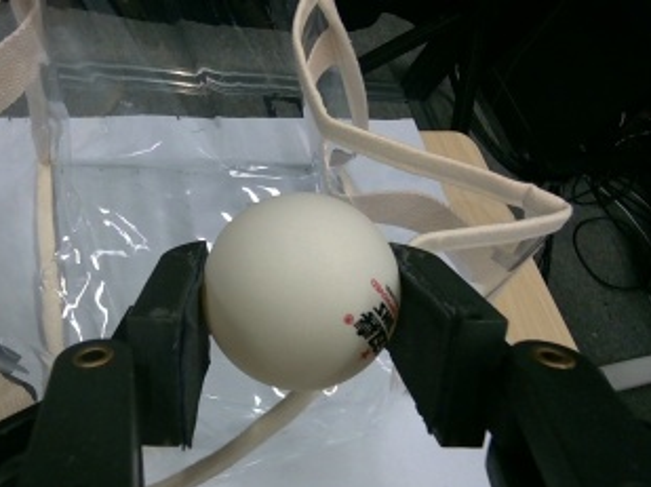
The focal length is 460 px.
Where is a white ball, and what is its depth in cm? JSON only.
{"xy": [300, 281], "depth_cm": 7.9}
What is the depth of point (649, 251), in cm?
147.2
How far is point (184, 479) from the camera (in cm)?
10.7
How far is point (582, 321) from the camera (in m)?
1.28
